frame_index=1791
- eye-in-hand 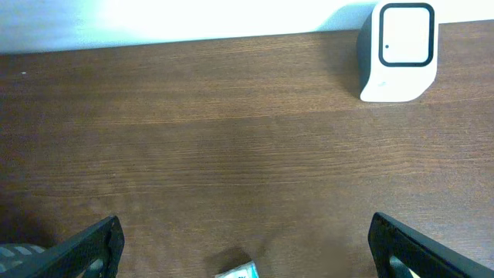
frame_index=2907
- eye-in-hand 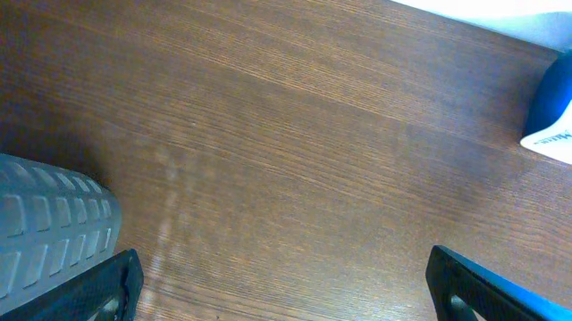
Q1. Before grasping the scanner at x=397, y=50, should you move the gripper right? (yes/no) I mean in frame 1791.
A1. Yes.

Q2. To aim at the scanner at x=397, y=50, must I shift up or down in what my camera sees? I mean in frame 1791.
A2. Up.

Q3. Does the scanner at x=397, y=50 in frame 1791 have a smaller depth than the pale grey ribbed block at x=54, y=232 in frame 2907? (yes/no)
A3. No.

